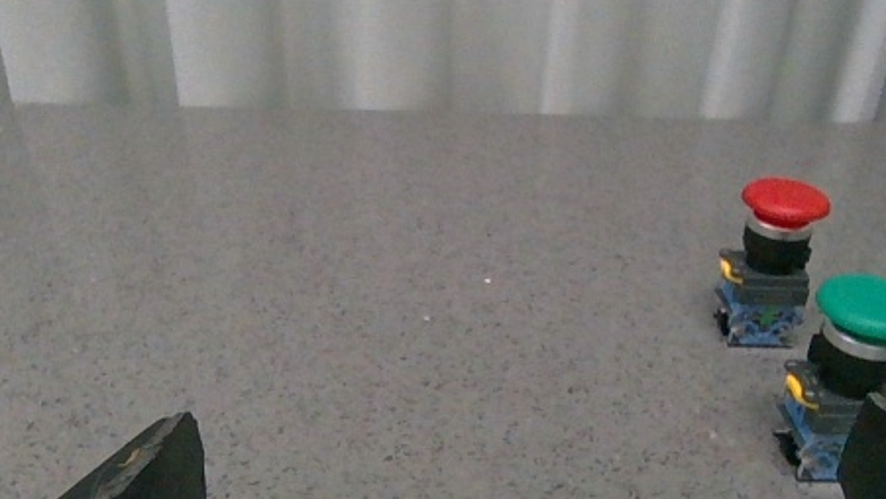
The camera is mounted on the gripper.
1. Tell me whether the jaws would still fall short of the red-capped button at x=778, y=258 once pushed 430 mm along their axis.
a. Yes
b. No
b. No
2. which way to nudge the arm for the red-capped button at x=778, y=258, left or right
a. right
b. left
a. right
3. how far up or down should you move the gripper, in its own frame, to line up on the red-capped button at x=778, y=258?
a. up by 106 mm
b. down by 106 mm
b. down by 106 mm
